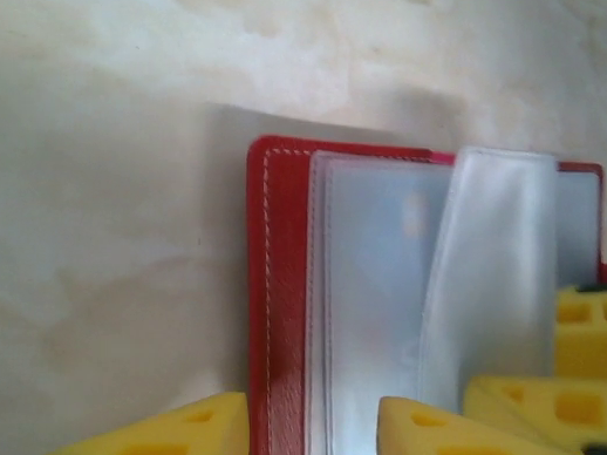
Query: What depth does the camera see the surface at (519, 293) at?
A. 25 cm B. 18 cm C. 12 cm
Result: C. 12 cm
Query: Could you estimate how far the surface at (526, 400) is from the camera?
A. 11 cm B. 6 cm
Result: A. 11 cm
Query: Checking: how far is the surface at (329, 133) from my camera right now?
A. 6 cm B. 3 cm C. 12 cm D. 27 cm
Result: C. 12 cm
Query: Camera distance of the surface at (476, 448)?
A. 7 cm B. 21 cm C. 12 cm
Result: A. 7 cm
